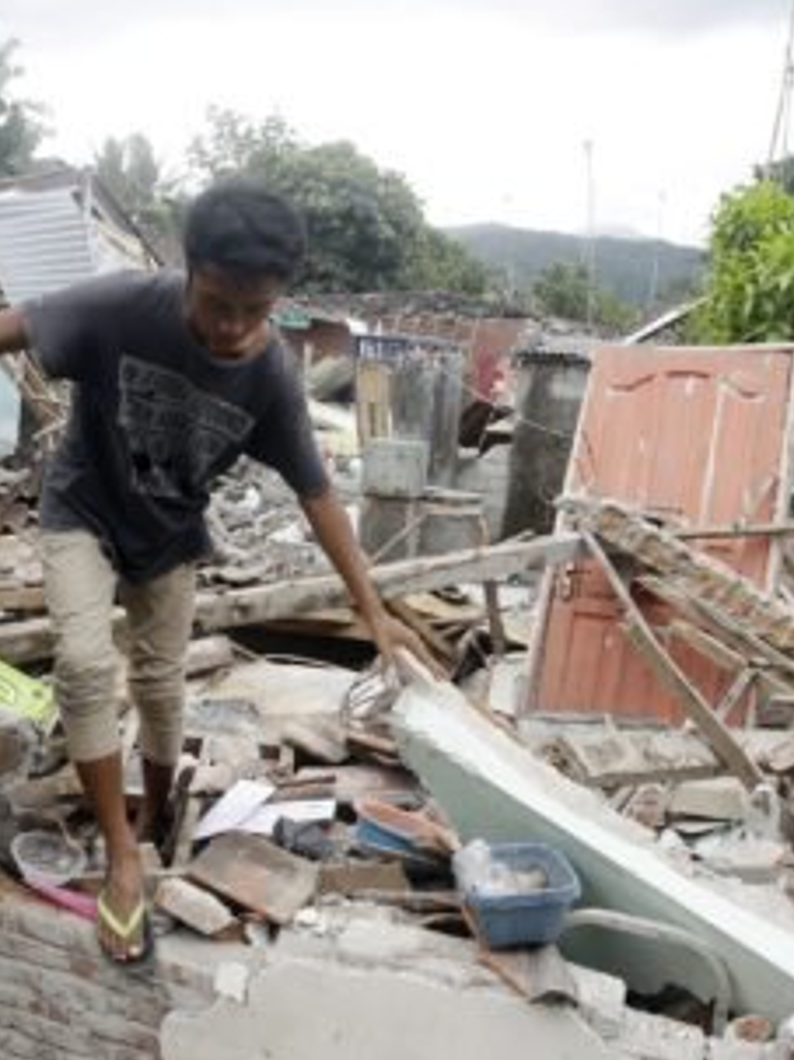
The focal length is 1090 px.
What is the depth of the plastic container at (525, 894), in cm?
270.1
